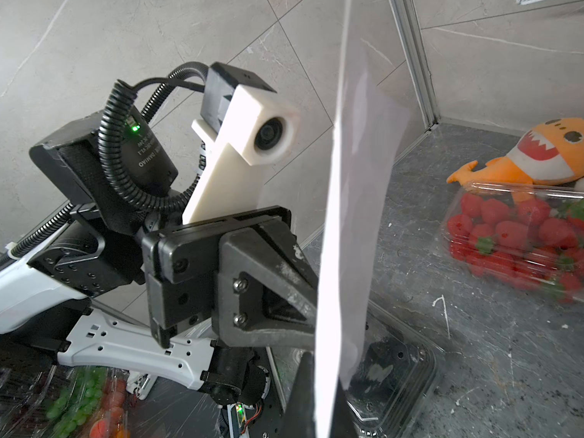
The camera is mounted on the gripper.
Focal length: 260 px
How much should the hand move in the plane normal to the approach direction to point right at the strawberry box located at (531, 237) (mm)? 305 mm to the right, 106 mm down
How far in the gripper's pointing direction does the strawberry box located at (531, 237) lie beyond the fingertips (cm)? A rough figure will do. 26 cm
